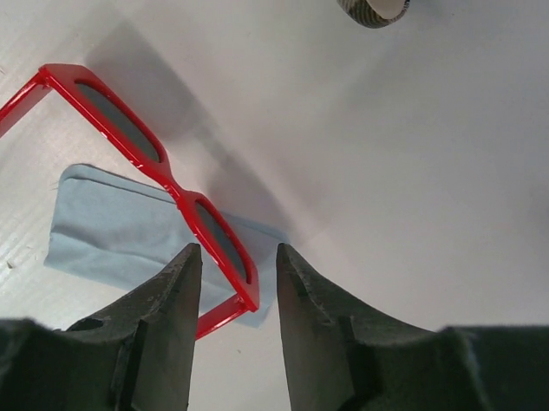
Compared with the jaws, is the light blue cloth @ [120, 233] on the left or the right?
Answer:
Left.
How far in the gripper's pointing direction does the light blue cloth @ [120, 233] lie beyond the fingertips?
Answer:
Approximately 4.3 cm.
